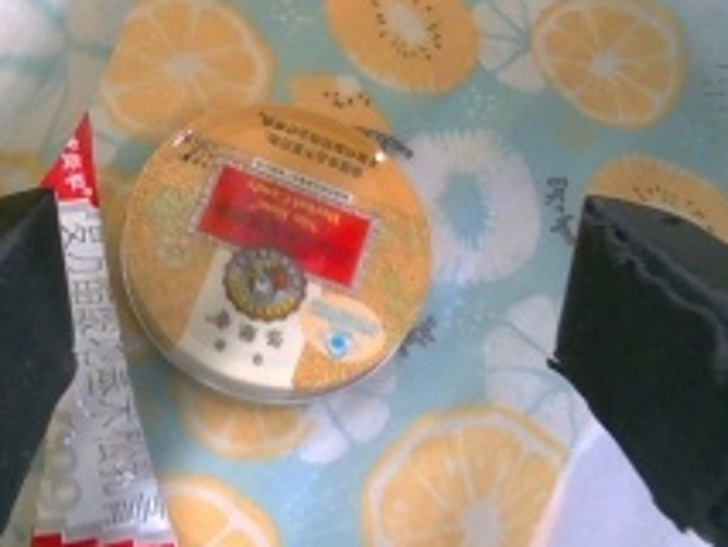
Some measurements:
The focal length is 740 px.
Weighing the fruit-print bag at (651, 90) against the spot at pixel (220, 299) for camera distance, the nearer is the spot at pixel (220, 299).
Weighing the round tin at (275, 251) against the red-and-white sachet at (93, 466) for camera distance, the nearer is the red-and-white sachet.
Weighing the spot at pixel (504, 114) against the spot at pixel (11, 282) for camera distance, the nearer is the spot at pixel (11, 282).
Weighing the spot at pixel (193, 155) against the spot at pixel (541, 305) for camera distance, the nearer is the spot at pixel (193, 155).
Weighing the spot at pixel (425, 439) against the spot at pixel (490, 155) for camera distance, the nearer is the spot at pixel (425, 439).
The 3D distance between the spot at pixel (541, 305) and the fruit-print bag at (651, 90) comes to 89 mm.
